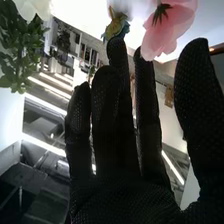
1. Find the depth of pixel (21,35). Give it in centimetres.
232 centimetres
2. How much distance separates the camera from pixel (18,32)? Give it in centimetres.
230 centimetres
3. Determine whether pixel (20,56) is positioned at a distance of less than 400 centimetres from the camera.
yes
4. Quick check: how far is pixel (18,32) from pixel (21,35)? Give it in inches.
2 inches
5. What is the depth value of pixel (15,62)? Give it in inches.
95 inches
